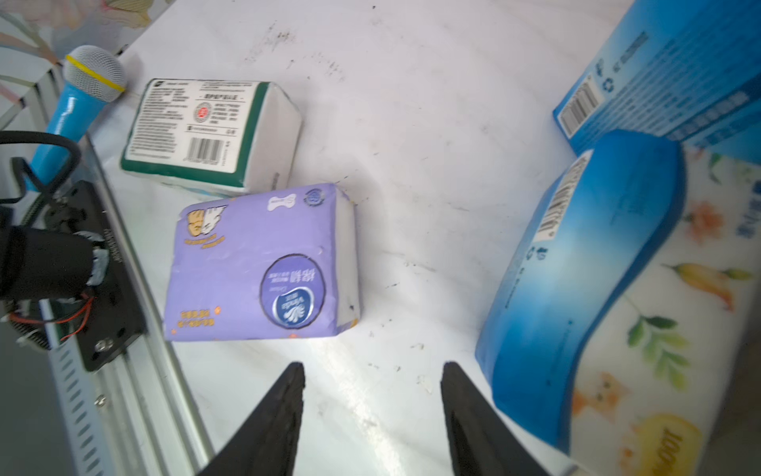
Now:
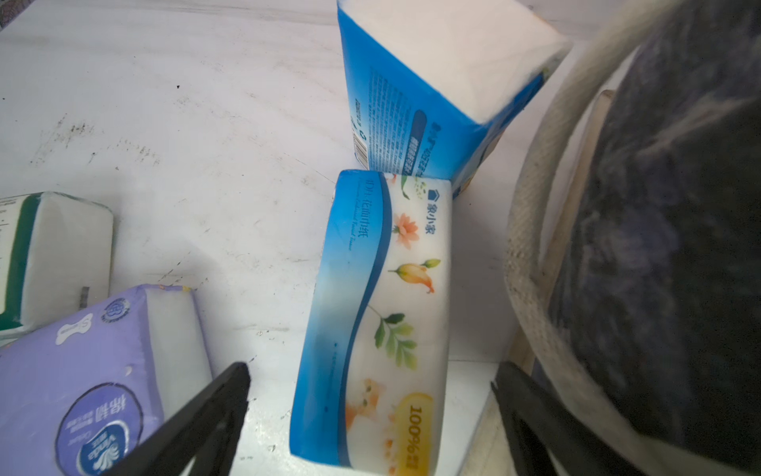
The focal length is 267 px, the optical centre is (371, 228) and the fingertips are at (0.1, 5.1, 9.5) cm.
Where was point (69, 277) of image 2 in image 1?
[271, 160]
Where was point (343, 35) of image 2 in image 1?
out of view
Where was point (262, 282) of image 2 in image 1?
[418, 217]
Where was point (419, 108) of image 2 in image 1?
out of view
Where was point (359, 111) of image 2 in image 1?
[634, 49]
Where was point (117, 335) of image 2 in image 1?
[313, 218]
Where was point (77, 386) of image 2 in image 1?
[280, 248]
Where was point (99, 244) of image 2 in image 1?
[289, 141]
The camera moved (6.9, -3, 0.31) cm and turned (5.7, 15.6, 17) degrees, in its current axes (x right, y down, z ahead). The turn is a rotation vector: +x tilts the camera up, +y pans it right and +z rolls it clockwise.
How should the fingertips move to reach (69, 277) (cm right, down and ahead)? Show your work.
In image 1: (271, 160)
Lens distortion: small
With the camera's turn undone = (271, 160) rotated by (-5.7, -15.6, -17) degrees = (165, 227)
Parallax in x = 165 − 69 = 96 px
Pixels from centre = 165 − 371 = -206 px
Depth = (focal length × move right − pixels from centre × move ahead) / parallax = (267 × 6.9 − (-206) × 0.31) / 96 = (1842.3 − (-63.86)) / 96 = 1906.16 / 96 = 19.9 cm
Right of the camera ≈ -22.6 cm
Down from the camera ≈ 3.4 cm
From the fingertips = (right, down, depth) − fingertips = (-22.6, 3.4, 19.9) − (0.1, 5.1, 9.5) = (-22.7, -1.7, 10.4) cm
Between the fingers? no
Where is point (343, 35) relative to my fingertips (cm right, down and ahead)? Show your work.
In image 1: out of view, so can't triangulate
Estimated depth ≈ 13.1 cm
Right of the camera ≈ -1.4 cm
Down from the camera ≈ -8.8 cm
From the fingertips = (right, down, depth) − fingertips = (-1.4, -8.8, 13.1) − (0.1, 5.1, 9.5) = (-1.5, -13.9, 3.6) cm
Between the fingers? no
